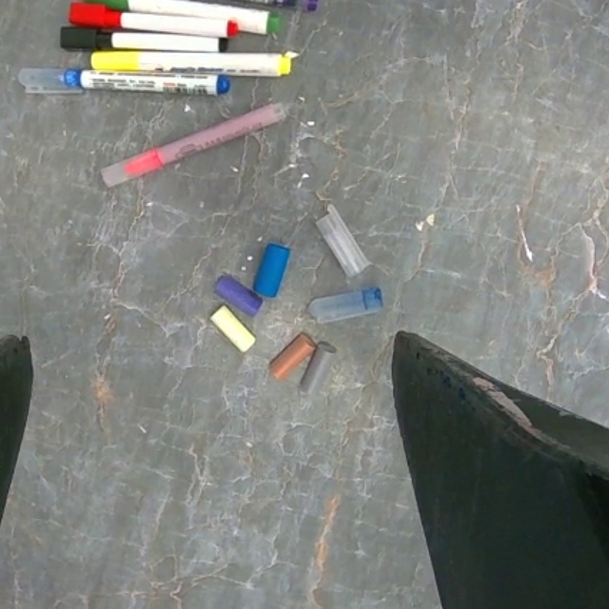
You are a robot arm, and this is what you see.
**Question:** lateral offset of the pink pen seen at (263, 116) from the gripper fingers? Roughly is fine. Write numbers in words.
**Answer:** Right three centimetres.

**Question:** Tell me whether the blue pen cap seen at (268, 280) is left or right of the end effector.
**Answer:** Right.

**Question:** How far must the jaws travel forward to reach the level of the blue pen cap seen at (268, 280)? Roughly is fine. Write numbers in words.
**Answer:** Fifteen centimetres.

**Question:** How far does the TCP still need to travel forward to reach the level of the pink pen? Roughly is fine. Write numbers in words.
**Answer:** Twenty-two centimetres.

